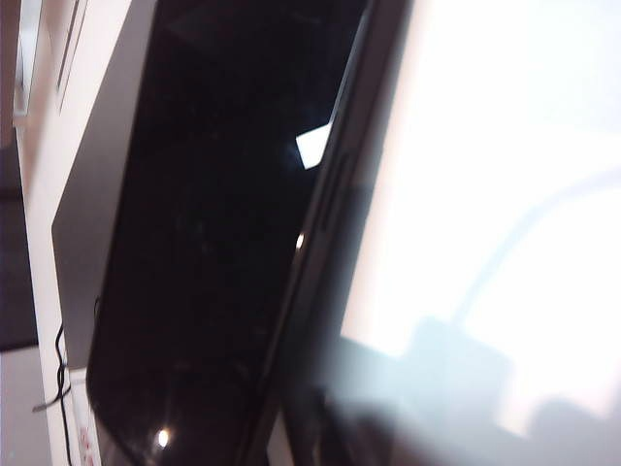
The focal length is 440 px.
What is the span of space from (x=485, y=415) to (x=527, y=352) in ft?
0.05

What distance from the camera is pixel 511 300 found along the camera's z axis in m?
0.07

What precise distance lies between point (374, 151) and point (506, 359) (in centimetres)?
4.3

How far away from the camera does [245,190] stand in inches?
3.87

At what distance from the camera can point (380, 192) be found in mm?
87

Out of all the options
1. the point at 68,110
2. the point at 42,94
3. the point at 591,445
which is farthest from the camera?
the point at 42,94

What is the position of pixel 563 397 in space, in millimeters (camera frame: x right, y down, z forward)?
(36, 24, 65)

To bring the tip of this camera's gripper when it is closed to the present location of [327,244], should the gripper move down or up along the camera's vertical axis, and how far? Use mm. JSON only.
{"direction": "up", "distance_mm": 35}

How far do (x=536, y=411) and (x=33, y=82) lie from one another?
0.60 metres

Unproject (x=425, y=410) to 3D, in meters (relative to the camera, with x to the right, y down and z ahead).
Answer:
(0.021, 0.034, 0.084)

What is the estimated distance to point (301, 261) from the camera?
8.7 centimetres

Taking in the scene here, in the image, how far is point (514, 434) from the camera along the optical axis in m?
0.07

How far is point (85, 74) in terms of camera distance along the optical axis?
30.1 cm

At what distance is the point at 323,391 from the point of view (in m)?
0.10

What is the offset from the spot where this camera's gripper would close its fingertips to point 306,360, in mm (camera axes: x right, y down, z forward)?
(7, -7, 7)

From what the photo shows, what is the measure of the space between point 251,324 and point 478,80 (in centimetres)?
6.4

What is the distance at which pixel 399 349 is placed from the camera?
0.09 metres

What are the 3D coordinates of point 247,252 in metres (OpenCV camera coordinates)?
(-0.015, 0.005, 0.096)

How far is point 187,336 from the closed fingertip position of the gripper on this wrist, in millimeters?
28

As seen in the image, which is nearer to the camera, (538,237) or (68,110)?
(538,237)

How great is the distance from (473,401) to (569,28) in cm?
6.1

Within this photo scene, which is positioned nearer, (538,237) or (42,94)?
(538,237)

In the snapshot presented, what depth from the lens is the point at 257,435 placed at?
0.311 feet

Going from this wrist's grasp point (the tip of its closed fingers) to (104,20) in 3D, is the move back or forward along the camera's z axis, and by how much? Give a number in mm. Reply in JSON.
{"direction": "forward", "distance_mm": 161}

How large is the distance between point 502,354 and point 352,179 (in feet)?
0.13

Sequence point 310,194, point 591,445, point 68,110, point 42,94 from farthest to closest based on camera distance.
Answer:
1. point 42,94
2. point 68,110
3. point 310,194
4. point 591,445

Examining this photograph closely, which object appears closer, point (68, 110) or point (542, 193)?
point (542, 193)
